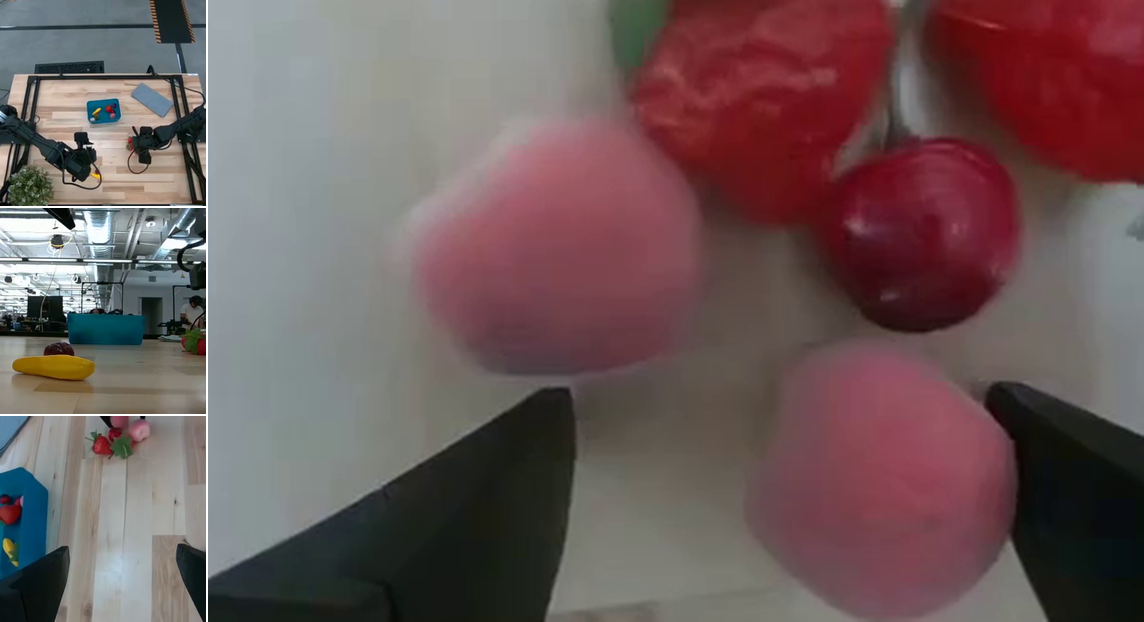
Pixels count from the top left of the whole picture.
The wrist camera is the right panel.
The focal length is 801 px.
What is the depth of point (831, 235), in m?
0.097
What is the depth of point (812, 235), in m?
0.109
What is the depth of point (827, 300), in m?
0.109
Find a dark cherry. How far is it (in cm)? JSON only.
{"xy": [925, 231], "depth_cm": 9.2}
